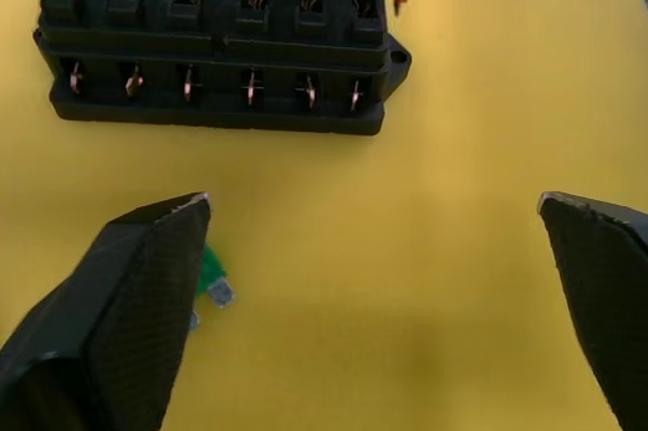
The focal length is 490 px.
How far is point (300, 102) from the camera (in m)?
0.14
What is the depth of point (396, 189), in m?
0.14
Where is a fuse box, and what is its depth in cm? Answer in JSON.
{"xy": [220, 34], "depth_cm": 12.8}
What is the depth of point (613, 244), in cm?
7.5
